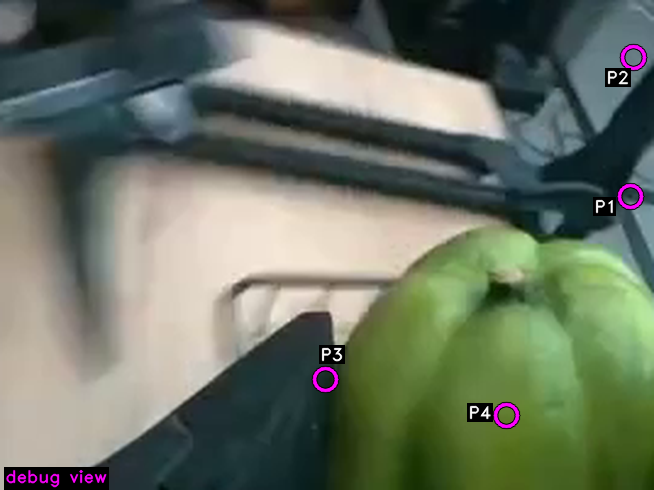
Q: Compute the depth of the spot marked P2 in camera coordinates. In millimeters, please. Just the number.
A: 2827
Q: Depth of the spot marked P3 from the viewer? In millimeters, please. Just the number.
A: 95
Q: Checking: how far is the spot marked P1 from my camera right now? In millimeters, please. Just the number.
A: 2350
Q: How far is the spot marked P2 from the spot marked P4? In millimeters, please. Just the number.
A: 3059
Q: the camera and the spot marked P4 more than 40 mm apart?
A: yes
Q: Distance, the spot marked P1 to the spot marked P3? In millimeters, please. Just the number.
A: 2450
